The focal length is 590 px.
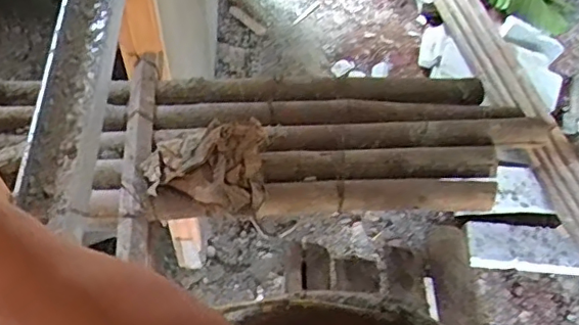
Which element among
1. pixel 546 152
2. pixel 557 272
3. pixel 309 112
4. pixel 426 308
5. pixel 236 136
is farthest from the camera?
pixel 557 272

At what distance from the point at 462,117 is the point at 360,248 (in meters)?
1.800

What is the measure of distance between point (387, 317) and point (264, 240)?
2.089 metres

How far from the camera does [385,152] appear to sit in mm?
954

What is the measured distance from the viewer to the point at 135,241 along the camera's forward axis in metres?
0.813

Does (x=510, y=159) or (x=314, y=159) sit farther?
(x=510, y=159)

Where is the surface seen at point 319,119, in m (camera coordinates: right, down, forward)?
(0.052, -0.075, 1.028)

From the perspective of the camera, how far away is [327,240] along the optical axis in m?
2.678

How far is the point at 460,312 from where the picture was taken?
749mm

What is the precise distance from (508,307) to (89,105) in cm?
231.6

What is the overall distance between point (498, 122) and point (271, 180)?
0.407 metres

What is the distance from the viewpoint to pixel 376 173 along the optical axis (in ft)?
3.086

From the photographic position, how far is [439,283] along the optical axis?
0.760 meters

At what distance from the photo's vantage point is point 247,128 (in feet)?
2.876

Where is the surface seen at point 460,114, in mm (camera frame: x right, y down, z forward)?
(294, -82, 1019)

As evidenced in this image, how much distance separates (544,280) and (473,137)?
6.209 feet

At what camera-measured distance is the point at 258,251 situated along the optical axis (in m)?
2.576

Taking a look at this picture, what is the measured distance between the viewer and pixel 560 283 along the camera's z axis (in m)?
2.618

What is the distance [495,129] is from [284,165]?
0.382m

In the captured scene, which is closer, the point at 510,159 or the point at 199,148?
the point at 199,148

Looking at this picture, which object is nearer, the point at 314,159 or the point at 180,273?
the point at 314,159

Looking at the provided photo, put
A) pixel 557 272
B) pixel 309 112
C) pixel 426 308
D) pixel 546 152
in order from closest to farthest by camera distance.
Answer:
pixel 426 308 < pixel 309 112 < pixel 546 152 < pixel 557 272

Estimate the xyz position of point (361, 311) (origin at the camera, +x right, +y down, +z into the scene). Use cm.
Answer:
(6.2, 12.8, 50.9)
